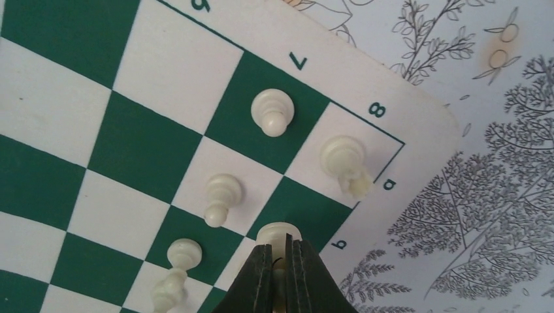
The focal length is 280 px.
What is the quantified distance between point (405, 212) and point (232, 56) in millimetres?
104

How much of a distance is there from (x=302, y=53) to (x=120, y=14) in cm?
6.3

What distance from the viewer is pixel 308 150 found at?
11.6 centimetres

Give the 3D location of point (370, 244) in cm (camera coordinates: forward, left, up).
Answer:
(13.7, -4.5, -4.2)

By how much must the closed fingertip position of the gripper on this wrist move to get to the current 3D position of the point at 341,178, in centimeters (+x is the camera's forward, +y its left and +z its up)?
(0.5, -2.1, 2.7)

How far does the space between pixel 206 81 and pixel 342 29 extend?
53 millimetres

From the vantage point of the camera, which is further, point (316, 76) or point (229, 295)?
point (316, 76)

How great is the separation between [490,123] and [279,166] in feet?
0.294

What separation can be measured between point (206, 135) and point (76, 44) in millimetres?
54

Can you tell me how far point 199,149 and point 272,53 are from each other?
47mm

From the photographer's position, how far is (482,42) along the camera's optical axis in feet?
0.335

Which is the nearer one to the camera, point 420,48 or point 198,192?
point 420,48

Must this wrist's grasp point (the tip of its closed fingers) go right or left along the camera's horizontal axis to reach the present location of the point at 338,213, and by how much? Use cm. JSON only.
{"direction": "right", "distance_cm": 2.6}

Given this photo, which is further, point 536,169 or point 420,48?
point 536,169

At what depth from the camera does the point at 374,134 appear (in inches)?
4.50

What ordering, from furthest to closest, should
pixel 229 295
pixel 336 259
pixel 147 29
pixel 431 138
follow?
pixel 336 259 → pixel 431 138 → pixel 147 29 → pixel 229 295

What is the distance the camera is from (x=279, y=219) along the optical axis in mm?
130

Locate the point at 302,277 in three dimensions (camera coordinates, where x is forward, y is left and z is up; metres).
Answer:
(0.070, -0.006, -0.030)

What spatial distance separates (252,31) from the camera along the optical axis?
9.7 cm

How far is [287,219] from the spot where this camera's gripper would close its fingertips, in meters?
0.035

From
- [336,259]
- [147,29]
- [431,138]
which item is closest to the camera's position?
[147,29]

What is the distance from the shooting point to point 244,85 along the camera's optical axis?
0.104 meters

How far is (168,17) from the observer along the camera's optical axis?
94 mm

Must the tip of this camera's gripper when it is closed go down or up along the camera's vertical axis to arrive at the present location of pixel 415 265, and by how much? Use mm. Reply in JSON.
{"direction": "down", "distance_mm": 22}

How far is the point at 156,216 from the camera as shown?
4.99 inches

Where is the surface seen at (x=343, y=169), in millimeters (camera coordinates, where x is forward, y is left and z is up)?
(101, -23, -4)

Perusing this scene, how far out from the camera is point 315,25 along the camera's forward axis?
97mm
